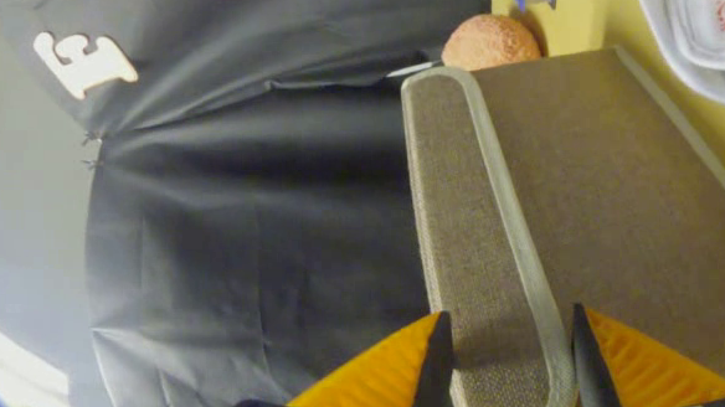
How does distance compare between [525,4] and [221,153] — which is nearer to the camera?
[525,4]

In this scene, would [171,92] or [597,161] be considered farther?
[171,92]

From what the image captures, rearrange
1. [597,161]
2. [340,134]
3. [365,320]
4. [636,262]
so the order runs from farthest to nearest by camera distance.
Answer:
[340,134]
[365,320]
[597,161]
[636,262]

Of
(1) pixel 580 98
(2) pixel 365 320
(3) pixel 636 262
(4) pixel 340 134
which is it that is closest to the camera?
(3) pixel 636 262

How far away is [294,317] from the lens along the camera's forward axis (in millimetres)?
768

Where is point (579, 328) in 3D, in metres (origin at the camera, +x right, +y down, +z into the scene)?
(0.066, 0.049, 0.114)

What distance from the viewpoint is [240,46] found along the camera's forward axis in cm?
91.9

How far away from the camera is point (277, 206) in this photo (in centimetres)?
89.7

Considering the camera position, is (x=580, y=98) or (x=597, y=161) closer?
(x=597, y=161)

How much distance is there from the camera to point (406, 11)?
81.2cm

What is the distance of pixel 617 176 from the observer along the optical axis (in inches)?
6.59

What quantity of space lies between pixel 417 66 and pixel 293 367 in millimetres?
824

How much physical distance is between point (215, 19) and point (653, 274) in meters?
1.006

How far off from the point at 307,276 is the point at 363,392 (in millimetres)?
721

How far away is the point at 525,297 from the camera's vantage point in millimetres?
142

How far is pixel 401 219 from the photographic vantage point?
2.626 feet

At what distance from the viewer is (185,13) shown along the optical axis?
81.6cm

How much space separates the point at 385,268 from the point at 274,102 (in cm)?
56.4

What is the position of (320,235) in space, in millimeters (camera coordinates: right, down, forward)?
(-88, 74, 835)

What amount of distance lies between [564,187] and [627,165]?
3.9 cm

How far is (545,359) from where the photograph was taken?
0.413 ft

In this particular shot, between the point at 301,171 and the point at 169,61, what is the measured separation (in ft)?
1.704

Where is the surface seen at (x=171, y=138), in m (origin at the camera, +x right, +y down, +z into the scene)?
(-0.588, -0.190, 1.116)
